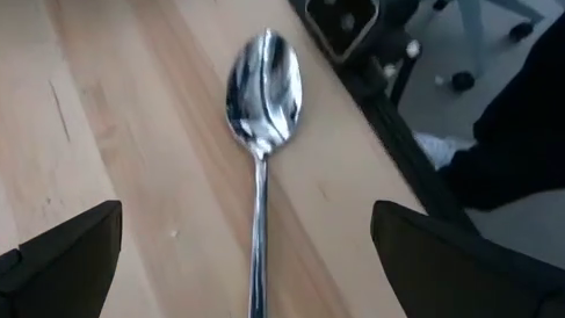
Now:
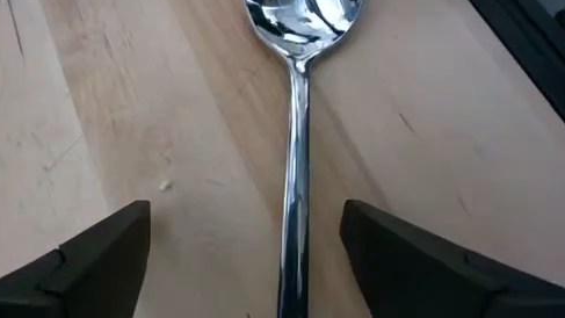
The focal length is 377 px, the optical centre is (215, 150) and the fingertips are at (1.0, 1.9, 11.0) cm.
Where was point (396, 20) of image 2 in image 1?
[321, 128]
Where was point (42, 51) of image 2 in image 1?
[83, 137]
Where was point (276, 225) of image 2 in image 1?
[246, 260]
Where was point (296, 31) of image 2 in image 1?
[259, 134]
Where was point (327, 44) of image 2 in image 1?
[278, 143]
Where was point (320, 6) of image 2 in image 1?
[273, 121]
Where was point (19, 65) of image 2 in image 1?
[67, 147]
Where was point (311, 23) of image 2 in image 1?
[268, 130]
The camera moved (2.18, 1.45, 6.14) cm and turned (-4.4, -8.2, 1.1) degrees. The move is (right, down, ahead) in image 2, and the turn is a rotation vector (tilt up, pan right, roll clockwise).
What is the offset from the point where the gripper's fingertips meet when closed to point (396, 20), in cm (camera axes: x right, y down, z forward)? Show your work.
Match in image 1: (321, 128)
Lens distortion: small
Corrected for the turn = (321, 128) rotated by (4.4, 8.2, -1.1) degrees = (382, 94)
Parallax in y = 94 − 20 = 74 px
Pixels from centre = 94 − 150 = -56 px
Depth = (focal length × move down − pixels from centre × move ahead) ÷ parallax = (377 × 1.45 − (-56) × 6.14) ÷ 74 = (546.65 − (-343.84)) ÷ 74 = 890.49 ÷ 74 = 12.0 cm
Right of the camera = (x − centre x) × depth ÷ focal length = (396 − 215) × 12.0 ÷ 377 = 5.8 cm
Down from the camera = (y − centre y) × depth ÷ focal length = (20 − 150) × 12.0 ÷ 377 = -4.1 cm
From the fingertips = (right, down, depth) − fingertips = (5.8, -4.1, 12.0) − (1.0, 1.9, 11.0) = (4.8, -6.0, 1.0) cm
If I closed now, would that point be between the fingertips? no
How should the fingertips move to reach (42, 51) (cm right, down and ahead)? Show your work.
Match in image 1: (83, 137)
Lens distortion: small
Corrected for the turn = (83, 137) rotated by (4.4, 8.2, -1.1) degrees = (140, 111)
Parallax in x = 140 − 42 = 98 px
Pixels from centre = 140 − 215 = -75 px
Depth = (focal length × move right − pixels from centre × move ahead) ÷ parallax = (377 × 2.18 − (-75) × 6.14) ÷ 98 = (821.86 − (-460.5)) ÷ 98 = 1282.36 ÷ 98 = 13.1 cm
Right of the camera = (x − centre x) × depth ÷ focal length = (42 − 215) × 13.1 ÷ 377 = -6.0 cm
Down from the camera = (y − centre y) × depth ÷ focal length = (51 − 150) × 13.1 ÷ 377 = -3.4 cm
From the fingertips = (right, down, depth) − fingertips = (-6.0, -3.4, 13.1) − (1.0, 1.9, 11.0) = (-7.0, -5.3, 2.1) cm
If I closed now, would that point be between the fingertips? no
